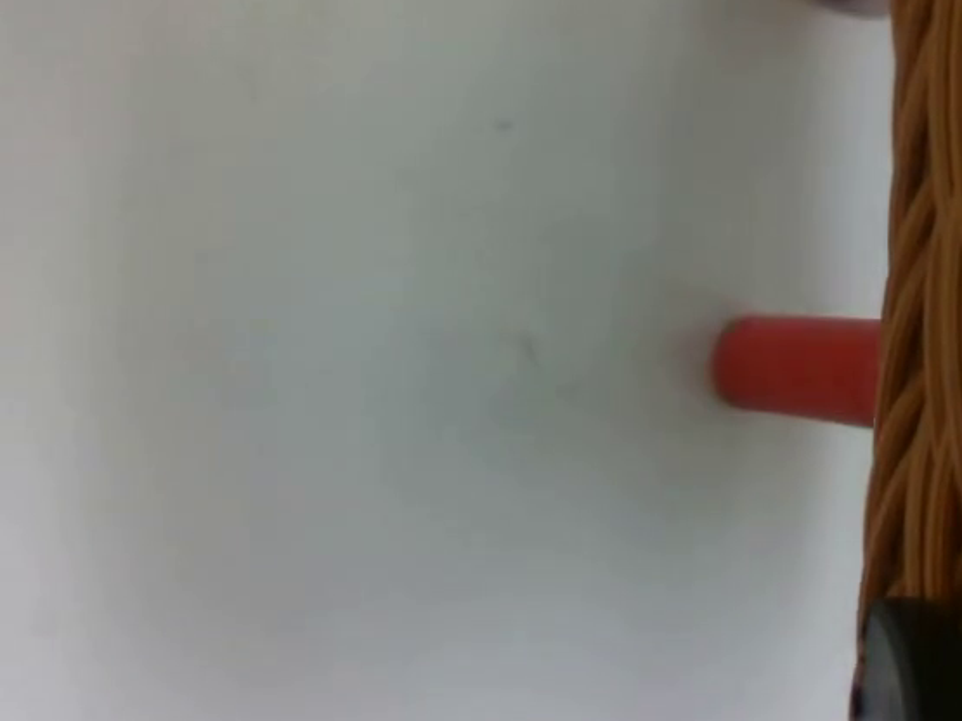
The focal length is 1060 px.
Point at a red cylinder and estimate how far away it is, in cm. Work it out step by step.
Position in the image: (810, 368)
Edges: (792, 414), (798, 317)
Apparent size = sqrt((798 - 792)**2 + (414 - 317)**2) = 97 px
Real size ~ 2.7 cm
Depth = focal length * real size / apparent size = 1060 * 2.7 / 97 = 29.5 cm
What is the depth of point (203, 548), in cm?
24.2
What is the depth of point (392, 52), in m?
0.260
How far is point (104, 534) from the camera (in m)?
0.232
